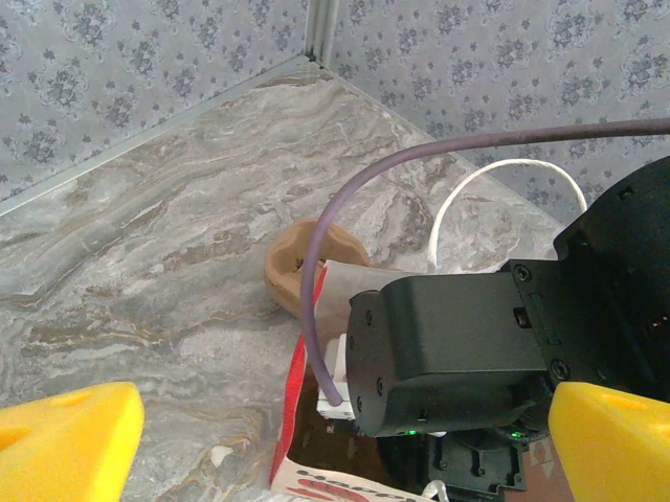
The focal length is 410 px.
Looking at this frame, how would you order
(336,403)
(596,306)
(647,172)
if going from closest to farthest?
(647,172)
(596,306)
(336,403)

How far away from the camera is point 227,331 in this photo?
0.484 meters

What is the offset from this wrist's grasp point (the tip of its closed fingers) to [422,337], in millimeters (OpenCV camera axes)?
(26, -7, 42)

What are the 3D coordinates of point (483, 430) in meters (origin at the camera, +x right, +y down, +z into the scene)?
(0.080, 0.100, 0.228)

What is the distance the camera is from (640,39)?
527mm

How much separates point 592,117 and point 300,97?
1.565 ft

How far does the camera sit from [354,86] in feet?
2.863

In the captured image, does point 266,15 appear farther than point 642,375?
Yes

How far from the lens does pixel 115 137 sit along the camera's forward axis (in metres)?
0.624

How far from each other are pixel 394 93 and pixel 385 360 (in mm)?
768

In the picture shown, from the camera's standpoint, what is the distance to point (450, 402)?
0.150 metres

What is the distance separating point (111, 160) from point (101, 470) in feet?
2.016

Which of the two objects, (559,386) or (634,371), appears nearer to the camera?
(559,386)

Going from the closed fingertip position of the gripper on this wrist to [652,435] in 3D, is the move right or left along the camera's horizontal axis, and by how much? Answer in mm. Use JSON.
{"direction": "right", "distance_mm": 49}

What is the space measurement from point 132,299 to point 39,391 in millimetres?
127

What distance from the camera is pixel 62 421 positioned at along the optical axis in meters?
0.071

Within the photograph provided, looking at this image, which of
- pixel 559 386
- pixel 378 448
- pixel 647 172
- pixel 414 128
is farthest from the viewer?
pixel 414 128

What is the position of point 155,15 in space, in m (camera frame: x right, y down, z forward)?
(-0.252, -0.323, 0.554)

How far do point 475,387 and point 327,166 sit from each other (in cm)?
55.1

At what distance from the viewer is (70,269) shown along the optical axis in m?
0.492

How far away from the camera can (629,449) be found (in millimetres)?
69

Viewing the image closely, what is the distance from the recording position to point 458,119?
765 mm

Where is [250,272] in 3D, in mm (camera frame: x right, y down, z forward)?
(-116, 27, 532)

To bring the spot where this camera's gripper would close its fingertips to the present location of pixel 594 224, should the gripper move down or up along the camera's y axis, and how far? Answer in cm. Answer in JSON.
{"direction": "up", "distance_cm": 4.5}

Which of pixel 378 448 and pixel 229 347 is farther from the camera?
pixel 229 347

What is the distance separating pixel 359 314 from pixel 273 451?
31.5cm

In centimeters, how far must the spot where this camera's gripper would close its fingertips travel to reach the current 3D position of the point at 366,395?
7.5
